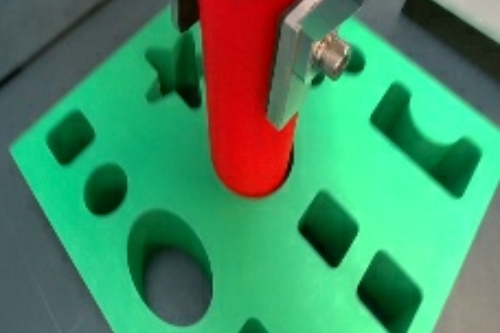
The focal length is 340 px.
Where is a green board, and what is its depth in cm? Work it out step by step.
Location: (341, 277)
Endpoints: (42, 207), (485, 207)
Span in pixels = 485 - 42 = 443 px
Physical span: about 25.9 cm
Distance = focal length * physical span / span in pixels = 340 * 25.9 / 443 = 19.9 cm
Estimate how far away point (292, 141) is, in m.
0.199
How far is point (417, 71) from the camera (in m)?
0.240
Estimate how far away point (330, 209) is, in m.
0.209
